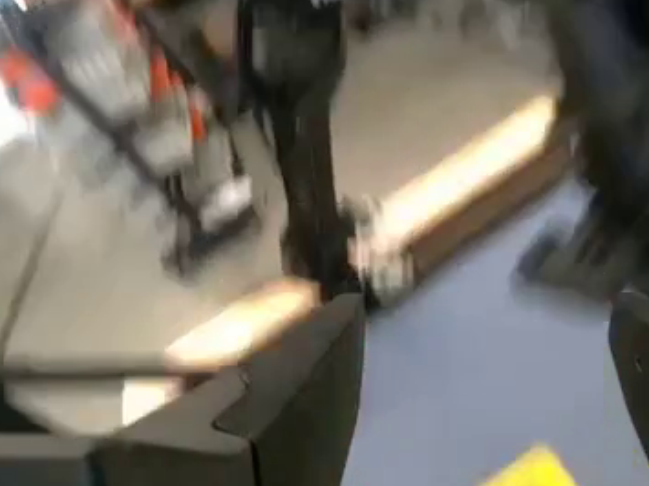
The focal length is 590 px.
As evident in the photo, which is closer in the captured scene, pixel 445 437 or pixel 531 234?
pixel 445 437

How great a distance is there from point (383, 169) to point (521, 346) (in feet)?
6.872

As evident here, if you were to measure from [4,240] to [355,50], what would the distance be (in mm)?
2817

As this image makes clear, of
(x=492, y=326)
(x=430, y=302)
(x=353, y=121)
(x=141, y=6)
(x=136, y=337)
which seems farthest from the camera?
(x=141, y=6)

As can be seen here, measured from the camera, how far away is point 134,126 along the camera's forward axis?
266.9cm

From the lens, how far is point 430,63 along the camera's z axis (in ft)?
10.325

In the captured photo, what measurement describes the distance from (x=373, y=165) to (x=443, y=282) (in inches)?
79.92

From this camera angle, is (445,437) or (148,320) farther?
(148,320)

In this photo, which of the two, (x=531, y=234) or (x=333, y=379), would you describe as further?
(x=531, y=234)

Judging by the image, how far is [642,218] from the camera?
26.6 centimetres

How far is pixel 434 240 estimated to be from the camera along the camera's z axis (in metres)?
0.739

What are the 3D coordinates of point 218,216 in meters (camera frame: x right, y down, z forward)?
(-0.460, -0.122, 2.778)

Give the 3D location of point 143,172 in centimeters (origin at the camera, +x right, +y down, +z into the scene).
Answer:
(-74.2, -29.9, 263.9)

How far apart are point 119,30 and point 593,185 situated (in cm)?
278.9

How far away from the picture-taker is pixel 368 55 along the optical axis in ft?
12.205

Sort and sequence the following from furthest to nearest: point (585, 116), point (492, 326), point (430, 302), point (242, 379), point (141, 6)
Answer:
point (141, 6) → point (430, 302) → point (492, 326) → point (585, 116) → point (242, 379)

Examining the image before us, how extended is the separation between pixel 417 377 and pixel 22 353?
9.672ft

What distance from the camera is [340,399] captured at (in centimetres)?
8.9

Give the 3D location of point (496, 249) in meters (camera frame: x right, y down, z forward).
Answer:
(0.206, 0.008, 0.688)

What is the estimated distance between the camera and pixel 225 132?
3500 mm

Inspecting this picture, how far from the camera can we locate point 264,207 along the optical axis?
2.891 metres

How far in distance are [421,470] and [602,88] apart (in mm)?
411

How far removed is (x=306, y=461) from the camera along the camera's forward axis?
2.98 inches
